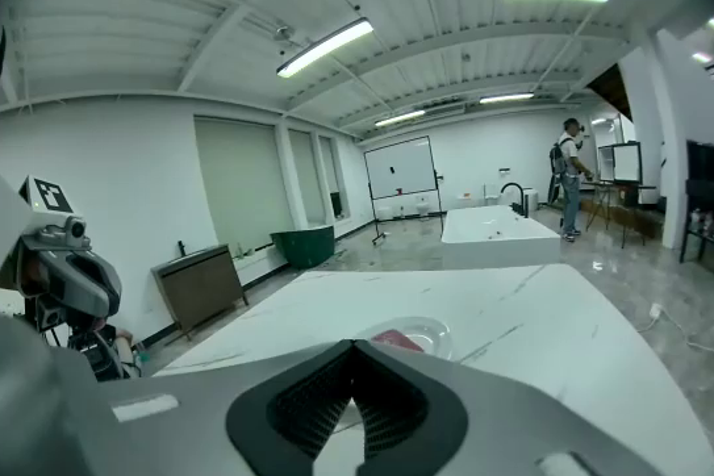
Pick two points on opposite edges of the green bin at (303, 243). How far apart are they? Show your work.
True size: about 97.2 cm
Edges: (278, 252), (334, 244)
Size in pixels = sqrt((334 - 278)^2 + (252 - 244)^2) = 57 px
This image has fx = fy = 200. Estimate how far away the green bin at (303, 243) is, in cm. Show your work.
Distance from the camera = focal length * true size / size in pixels = 200 * 97.2 / 57 = 341.1 cm
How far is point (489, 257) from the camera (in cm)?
124.5
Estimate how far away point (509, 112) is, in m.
3.817
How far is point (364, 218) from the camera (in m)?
5.734
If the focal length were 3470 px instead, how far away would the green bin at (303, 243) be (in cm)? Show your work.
Distance from the camera = focal length * true size / size in pixels = 3470 * 97.2 / 57 = 5917.3 cm
